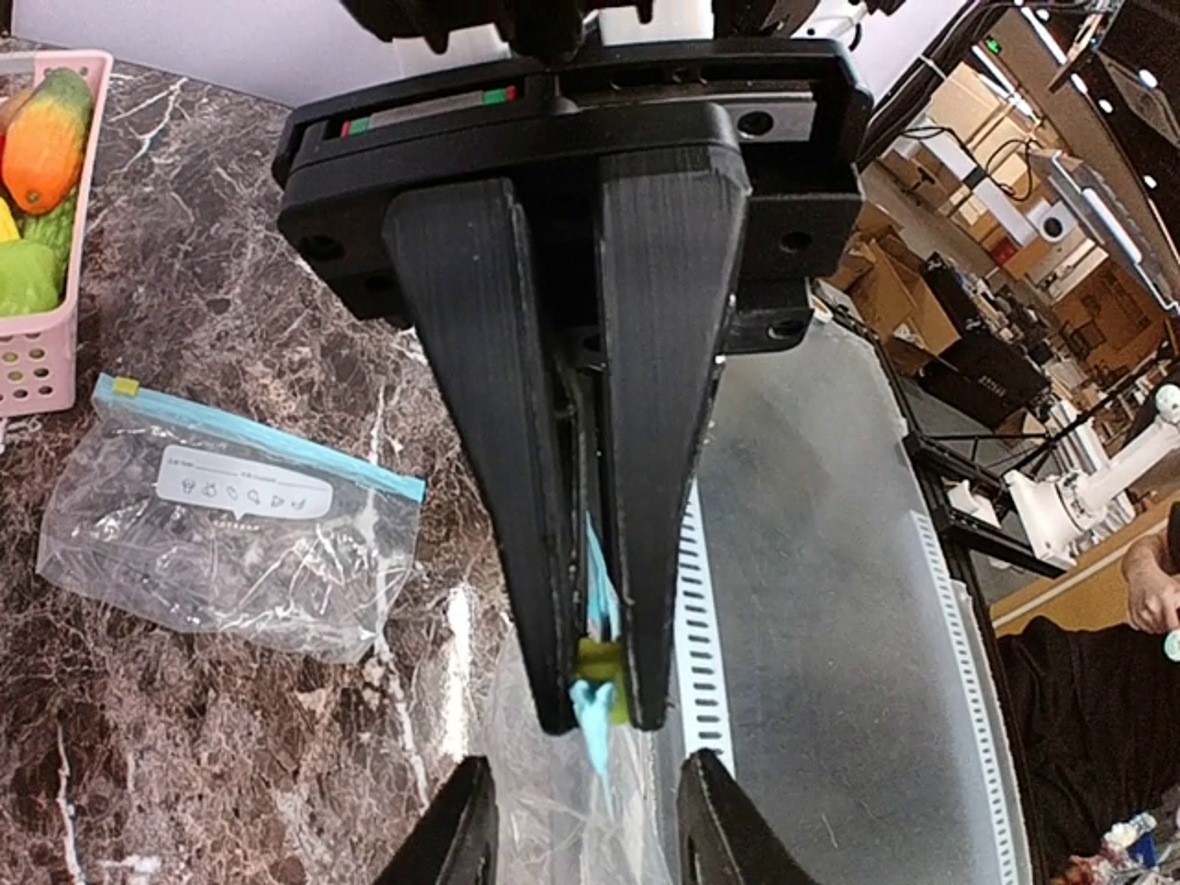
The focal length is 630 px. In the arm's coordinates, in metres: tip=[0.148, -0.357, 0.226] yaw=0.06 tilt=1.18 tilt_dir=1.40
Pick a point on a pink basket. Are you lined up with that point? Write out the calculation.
Pink basket: pixel (39, 345)
Where the gripper would land, going straight down: (356, 836)
Offset right in the picture ≈ -0.207 m
Offset up in the picture ≈ 0.160 m
Picture right, in the arm's axes = (cos(yaw), sin(yaw)) = (cos(0.06), sin(0.06)) = (0.998, 0.060)
Picture up, in the arm's axes = (-sin(yaw), cos(yaw)) = (-0.060, 0.998)
Move = offset right × picture right + offset up × picture up = -0.207 × (0.998, 0.060) + 0.160 × (-0.060, 0.998) = (-0.216, 0.147) m
Goal = tip + move = (0.148, -0.357) + (-0.216, 0.147) = (-0.068, -0.210) m
Length of the move = √((-0.216)² + 0.147²) = 0.261 m
Lined up (within 0.02 m)? 0.261 ≥ 0.02, so no
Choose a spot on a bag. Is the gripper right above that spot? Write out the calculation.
Bag: pixel (194, 517)
Where the gripper would land, going straight down: (356, 836)
Offset right in the picture ≈ -0.110 m
Offset up in the picture ≈ 0.137 m
Picture right, in the arm's axes = (cos(yaw), sin(yaw)) = (cos(0.06), sin(0.06)) = (0.998, 0.060)
Picture up, in the arm's axes = (-sin(yaw), cos(yaw)) = (-0.060, 0.998)
Move = offset right × picture right + offset up × picture up = -0.110 × (0.998, 0.060) + 0.137 × (-0.060, 0.998) = (-0.118, 0.130) m
Goal = tip + move = (0.148, -0.357) + (-0.118, 0.130) = (0.030, -0.227) m
Length of the move = √((-0.118)² + 0.130²) = 0.176 m
Lined up (within 0.02 m)? 0.176 ≥ 0.02, so no
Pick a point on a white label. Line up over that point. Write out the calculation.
White label: pixel (194, 478)
Where the gripper would land, going straight down: (356, 836)
Offset right in the picture ≈ -0.111 m
Offset up in the picture ≈ 0.141 m
Picture right, in the arm's axes = (cos(yaw), sin(yaw)) = (cos(0.06), sin(0.06)) = (0.998, 0.060)
Picture up, in the arm's axes = (-sin(yaw), cos(yaw)) = (-0.060, 0.998)
Move = offset right × picture right + offset up × picture up = -0.111 × (0.998, 0.060) + 0.141 × (-0.060, 0.998) = (-0.119, 0.134) m
Goal = tip + move = (0.148, -0.357) + (-0.119, 0.134) = (0.029, -0.223) m
Length of the move = √((-0.119)² + 0.134²) = 0.179 m
Lined up to begin with (within 0.02 m)? 0.179 ≥ 0.02, so no
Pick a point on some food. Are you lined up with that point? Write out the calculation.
Food: pixel (34, 290)
Where the gripper would land, going straight down: (356, 836)
Offset right in the picture ≈ -0.223 m
Offset up in the picture ≈ 0.182 m
Picture right, in the arm's axes = (cos(yaw), sin(yaw)) = (cos(0.06), sin(0.06)) = (0.998, 0.060)
Picture up, in the arm's axes = (-sin(yaw), cos(yaw)) = (-0.060, 0.998)
Move = offset right × picture right + offset up × picture up = -0.223 × (0.998, 0.060) + 0.182 × (-0.060, 0.998) = (-0.233, 0.168) m
Goal = tip + move = (0.148, -0.357) + (-0.233, 0.168) = (-0.085, -0.189) m
Length of the move = √((-0.233)² + 0.168²) = 0.287 m
Lined up (within 0.02 m)? 0.287 ≥ 0.02, so no
